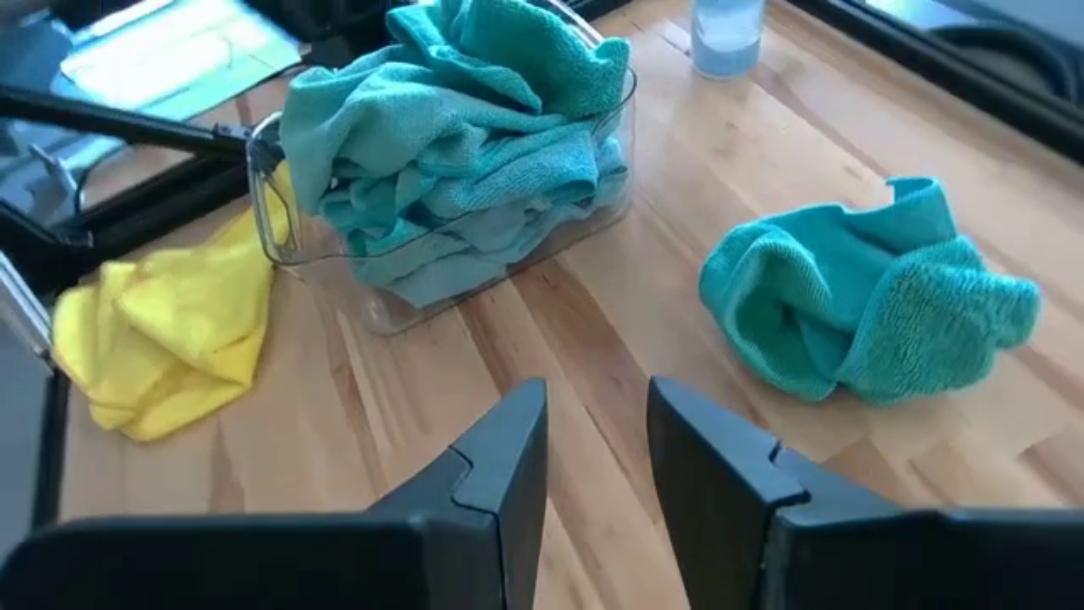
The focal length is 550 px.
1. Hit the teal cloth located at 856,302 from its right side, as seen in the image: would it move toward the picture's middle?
yes
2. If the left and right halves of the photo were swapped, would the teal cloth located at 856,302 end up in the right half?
no
